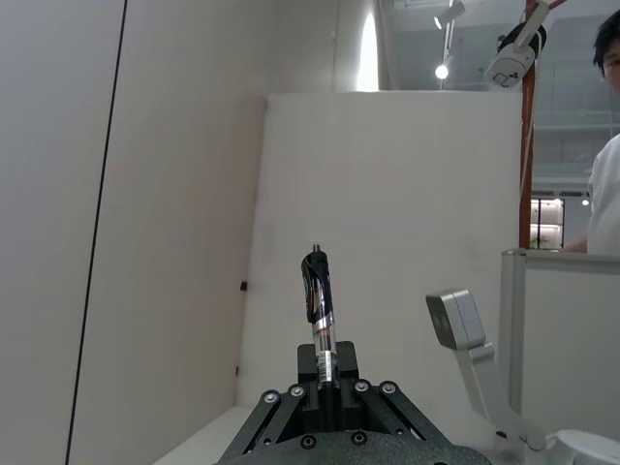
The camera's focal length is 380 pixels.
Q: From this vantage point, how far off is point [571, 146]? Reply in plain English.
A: The depth of point [571, 146] is 4.051 meters.
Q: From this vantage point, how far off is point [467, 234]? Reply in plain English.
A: The depth of point [467, 234] is 0.750 meters.
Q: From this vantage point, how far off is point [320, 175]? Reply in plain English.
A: The depth of point [320, 175] is 0.840 meters.
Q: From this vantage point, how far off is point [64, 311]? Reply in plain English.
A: The depth of point [64, 311] is 0.399 meters.
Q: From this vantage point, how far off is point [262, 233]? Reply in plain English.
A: The depth of point [262, 233] is 0.858 meters.
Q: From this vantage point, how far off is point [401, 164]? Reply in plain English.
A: The depth of point [401, 164] is 0.799 meters.
